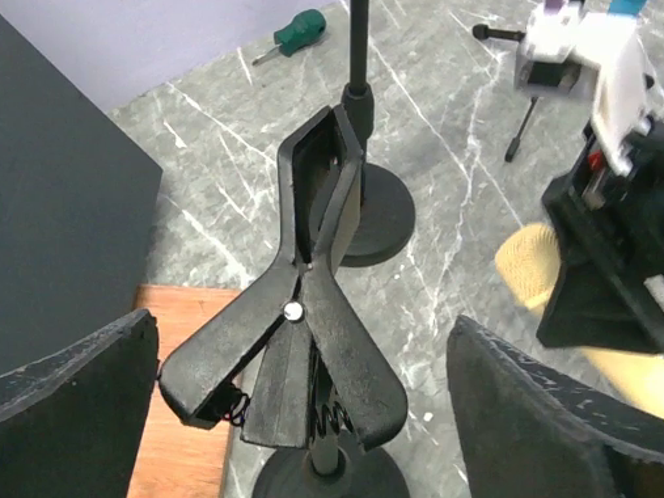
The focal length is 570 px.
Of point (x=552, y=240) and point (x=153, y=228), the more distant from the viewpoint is point (x=153, y=228).
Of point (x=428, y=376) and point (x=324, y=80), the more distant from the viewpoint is point (x=324, y=80).
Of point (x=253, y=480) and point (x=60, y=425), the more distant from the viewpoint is point (x=253, y=480).
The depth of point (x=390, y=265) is 19.4 inches.
